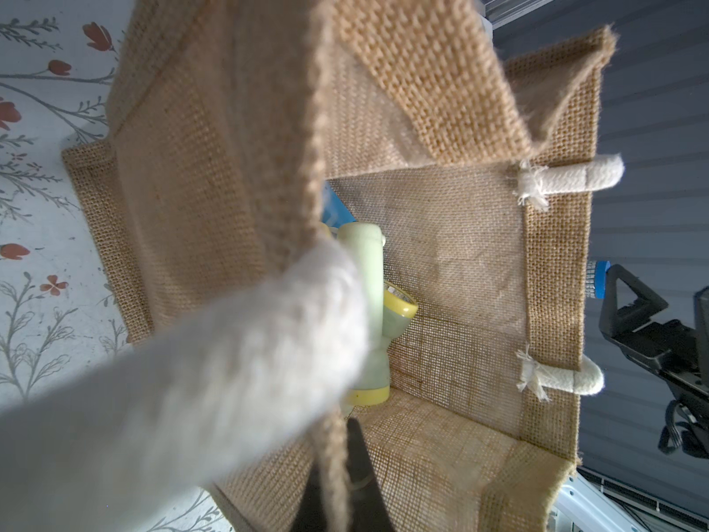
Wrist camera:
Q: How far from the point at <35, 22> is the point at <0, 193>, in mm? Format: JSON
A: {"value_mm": 103}
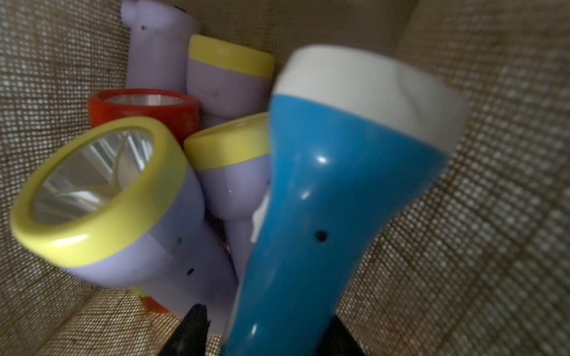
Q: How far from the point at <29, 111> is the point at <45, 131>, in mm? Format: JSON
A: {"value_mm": 9}
